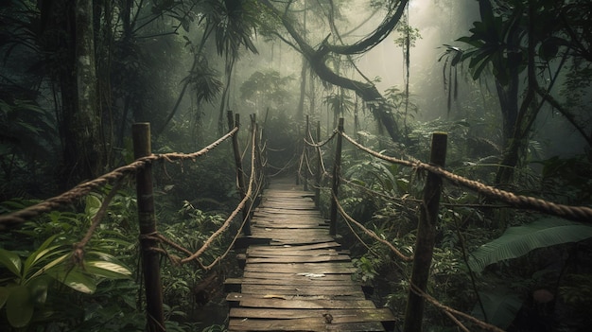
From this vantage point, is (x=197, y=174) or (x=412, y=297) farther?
(x=197, y=174)

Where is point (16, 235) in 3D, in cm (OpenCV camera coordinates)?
(-290, 73, 289)

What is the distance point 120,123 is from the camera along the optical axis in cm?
907

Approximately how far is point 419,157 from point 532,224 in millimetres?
5899

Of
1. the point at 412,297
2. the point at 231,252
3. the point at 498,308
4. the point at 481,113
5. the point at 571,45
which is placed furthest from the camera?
the point at 481,113

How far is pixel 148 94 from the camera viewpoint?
374 inches

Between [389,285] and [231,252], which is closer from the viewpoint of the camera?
[389,285]

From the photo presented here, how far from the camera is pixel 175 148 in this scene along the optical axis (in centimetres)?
949

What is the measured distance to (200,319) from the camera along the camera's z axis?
4.22 m

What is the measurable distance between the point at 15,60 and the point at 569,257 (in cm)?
1619

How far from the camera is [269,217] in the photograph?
201 inches

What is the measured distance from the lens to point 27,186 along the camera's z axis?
17.0ft

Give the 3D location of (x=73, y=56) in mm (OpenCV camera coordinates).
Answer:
(-3460, -1704, 4328)

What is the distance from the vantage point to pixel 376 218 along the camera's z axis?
544 centimetres

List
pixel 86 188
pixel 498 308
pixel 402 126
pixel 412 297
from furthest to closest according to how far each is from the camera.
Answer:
pixel 402 126 > pixel 498 308 > pixel 412 297 > pixel 86 188

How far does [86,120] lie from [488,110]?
16942mm

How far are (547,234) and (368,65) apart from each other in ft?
106

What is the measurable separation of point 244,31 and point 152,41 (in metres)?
4.81

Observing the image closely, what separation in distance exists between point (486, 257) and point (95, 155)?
5.15m

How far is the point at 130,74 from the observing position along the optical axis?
816 centimetres

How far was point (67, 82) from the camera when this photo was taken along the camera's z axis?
4336mm

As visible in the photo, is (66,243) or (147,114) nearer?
(66,243)

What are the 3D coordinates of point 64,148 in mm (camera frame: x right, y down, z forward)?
(-3569, -263, 4301)
